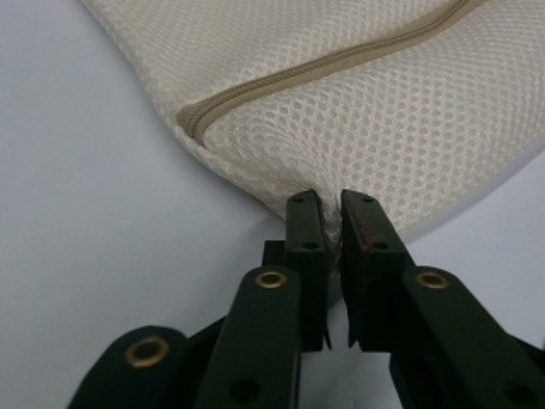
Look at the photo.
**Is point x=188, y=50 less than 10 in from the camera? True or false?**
true

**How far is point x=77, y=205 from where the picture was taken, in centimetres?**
11.4 cm

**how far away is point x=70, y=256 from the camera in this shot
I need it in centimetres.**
10.6 cm

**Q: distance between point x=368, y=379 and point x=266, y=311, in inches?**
2.0 in

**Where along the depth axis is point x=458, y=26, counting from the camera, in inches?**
6.3 in

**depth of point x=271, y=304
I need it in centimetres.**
6.3 cm

